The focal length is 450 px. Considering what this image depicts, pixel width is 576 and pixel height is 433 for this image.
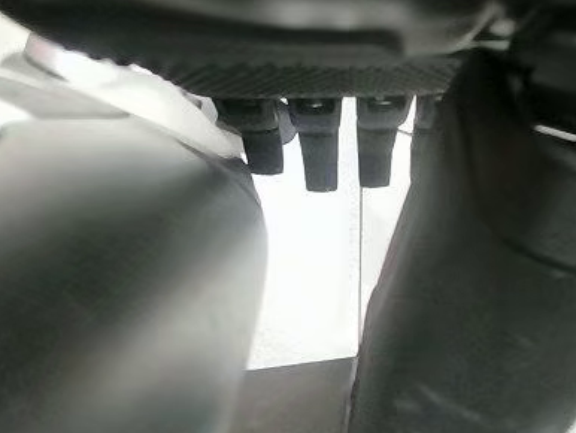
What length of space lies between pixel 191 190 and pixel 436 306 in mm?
81

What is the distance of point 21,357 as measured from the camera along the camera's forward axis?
7.5 cm

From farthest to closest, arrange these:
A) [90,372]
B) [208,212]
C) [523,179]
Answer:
[208,212] → [90,372] → [523,179]

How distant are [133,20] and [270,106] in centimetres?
6.2

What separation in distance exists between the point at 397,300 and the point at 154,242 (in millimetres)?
68

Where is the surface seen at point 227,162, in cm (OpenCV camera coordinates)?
(-1.8, -1.6, 14.4)

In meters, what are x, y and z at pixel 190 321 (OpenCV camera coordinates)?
(-0.020, 0.023, 0.102)

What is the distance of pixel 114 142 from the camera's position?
0.403 ft

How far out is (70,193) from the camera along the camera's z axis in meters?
0.108

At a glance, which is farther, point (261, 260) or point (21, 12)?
point (261, 260)

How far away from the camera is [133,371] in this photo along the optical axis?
0.302 feet

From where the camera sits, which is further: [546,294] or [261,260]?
[261,260]

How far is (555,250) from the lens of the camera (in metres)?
0.045

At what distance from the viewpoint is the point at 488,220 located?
0.047 m

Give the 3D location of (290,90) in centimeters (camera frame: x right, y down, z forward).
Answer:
(0.1, -2.2, 8.1)

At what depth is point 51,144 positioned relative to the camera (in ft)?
0.386

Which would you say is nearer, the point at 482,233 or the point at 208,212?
the point at 482,233

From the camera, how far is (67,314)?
0.088 meters

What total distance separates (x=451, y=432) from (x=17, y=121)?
0.396 feet

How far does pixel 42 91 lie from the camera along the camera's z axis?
139mm

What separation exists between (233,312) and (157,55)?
59mm

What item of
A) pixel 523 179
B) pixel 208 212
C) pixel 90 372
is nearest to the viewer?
pixel 523 179

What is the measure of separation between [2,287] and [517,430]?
0.082m
